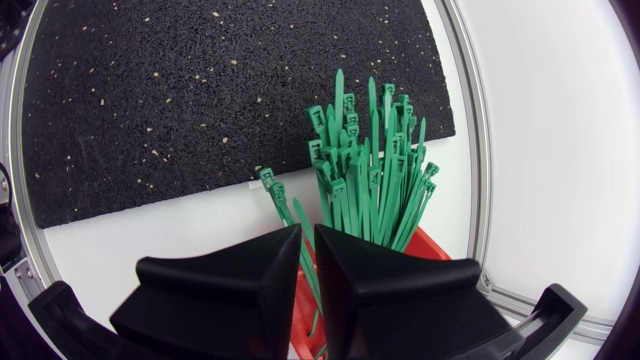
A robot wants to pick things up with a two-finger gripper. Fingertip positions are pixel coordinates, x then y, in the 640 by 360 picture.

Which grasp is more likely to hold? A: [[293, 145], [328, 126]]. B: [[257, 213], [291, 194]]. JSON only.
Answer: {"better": "B", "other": "misses"}

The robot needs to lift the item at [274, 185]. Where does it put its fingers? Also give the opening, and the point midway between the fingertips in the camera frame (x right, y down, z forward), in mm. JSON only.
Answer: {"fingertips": [[246, 196], [286, 176]], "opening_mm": 33, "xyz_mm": [-32, 12, 162]}

